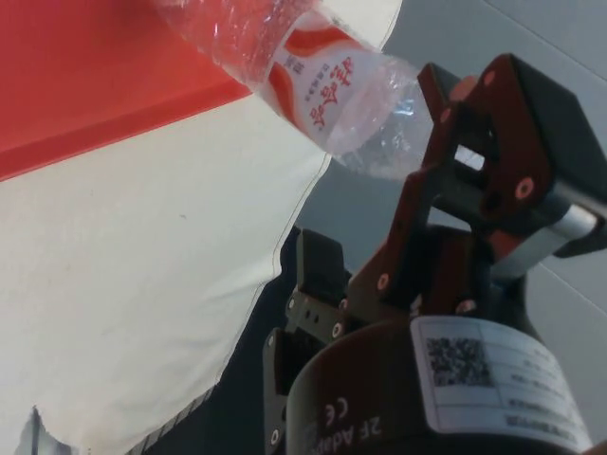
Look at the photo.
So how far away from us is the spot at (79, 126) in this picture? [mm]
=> 379 mm
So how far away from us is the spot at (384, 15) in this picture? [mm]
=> 632 mm
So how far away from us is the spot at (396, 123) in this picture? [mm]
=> 282 mm
